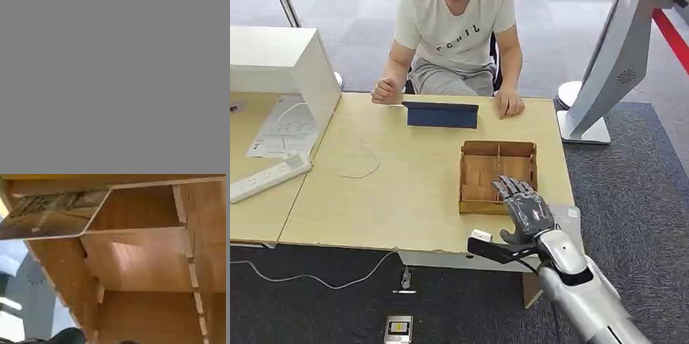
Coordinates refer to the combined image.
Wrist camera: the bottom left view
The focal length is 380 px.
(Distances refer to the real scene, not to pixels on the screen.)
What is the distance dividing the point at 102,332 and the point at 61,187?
0.165 metres

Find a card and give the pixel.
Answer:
(52,213)

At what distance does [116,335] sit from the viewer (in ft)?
1.061

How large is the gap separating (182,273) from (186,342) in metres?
0.054

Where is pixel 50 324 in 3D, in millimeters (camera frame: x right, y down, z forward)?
(-215, 226, 1318)

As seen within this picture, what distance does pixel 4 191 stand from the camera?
0.214 meters

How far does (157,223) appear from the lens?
0.212m

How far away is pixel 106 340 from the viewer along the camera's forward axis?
1.067 ft

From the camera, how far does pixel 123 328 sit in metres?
0.324

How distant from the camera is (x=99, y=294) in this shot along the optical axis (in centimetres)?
34.0

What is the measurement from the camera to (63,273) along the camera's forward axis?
0.944ft

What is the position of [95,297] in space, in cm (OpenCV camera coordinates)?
(-1.5, 3.4, 33.4)

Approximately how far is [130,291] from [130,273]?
26mm

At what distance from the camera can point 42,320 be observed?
1336mm
